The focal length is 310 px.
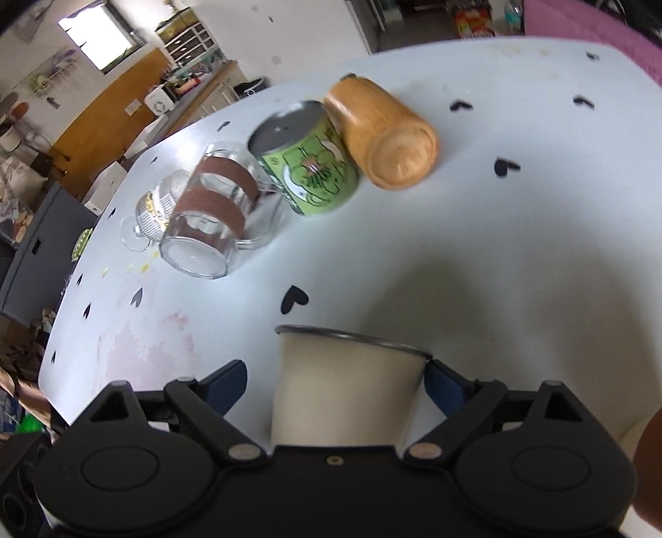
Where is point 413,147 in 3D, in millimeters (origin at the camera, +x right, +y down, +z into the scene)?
(61, -113, 226)

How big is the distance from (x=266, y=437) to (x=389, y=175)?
223 millimetres

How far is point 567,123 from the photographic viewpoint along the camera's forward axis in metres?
0.215

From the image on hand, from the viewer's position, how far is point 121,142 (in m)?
1.700

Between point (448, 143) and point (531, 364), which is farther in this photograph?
point (448, 143)

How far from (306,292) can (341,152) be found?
0.121 m

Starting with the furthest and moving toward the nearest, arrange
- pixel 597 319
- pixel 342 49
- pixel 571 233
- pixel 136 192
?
1. pixel 342 49
2. pixel 136 192
3. pixel 571 233
4. pixel 597 319

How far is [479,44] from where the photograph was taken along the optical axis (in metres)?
0.341

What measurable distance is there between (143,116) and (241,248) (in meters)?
2.550

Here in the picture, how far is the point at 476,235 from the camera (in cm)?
20.5

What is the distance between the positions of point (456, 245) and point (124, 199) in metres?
0.710

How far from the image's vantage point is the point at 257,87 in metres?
2.074

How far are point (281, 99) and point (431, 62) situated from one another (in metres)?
0.256

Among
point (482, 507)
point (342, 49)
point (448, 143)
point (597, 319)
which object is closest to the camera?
point (482, 507)

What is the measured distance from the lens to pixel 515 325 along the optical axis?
0.546 ft

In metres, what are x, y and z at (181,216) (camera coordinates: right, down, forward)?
(-0.138, -0.062, 0.241)

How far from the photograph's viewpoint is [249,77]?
2.206 metres

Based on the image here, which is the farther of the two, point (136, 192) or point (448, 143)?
point (136, 192)

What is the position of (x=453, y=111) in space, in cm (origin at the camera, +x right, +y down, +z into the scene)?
(12.4, -18.9, 27.8)

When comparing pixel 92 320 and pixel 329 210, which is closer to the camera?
pixel 329 210

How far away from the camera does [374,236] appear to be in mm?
240

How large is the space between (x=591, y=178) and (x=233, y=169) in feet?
1.078

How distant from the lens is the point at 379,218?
0.807 feet
